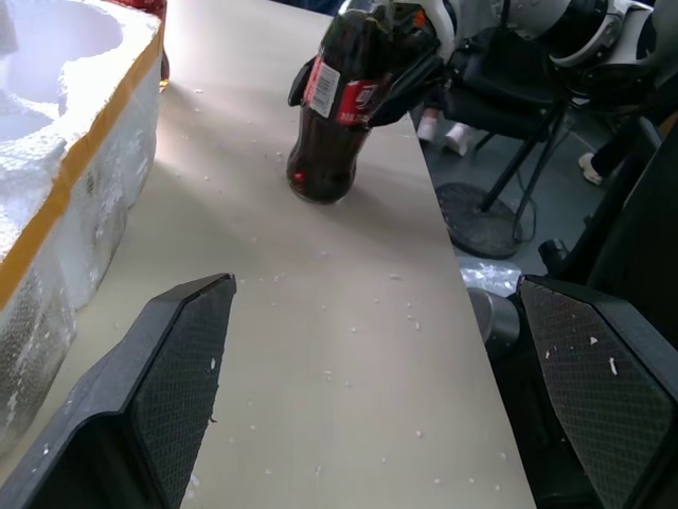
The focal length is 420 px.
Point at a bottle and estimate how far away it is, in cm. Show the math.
Position in the image: (346, 85)
Endpoints: (306, 86), (374, 108)
Apparent size = sqrt((374 - 306)^2 + (108 - 86)^2) = 71 px
Physical size: about 4.8 cm
Distance = focal length * physical size / apparent size = 420 * 4.8 / 71 = 28.4 cm
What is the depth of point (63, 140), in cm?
15.8
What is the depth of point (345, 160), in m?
0.31
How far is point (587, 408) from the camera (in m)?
0.07
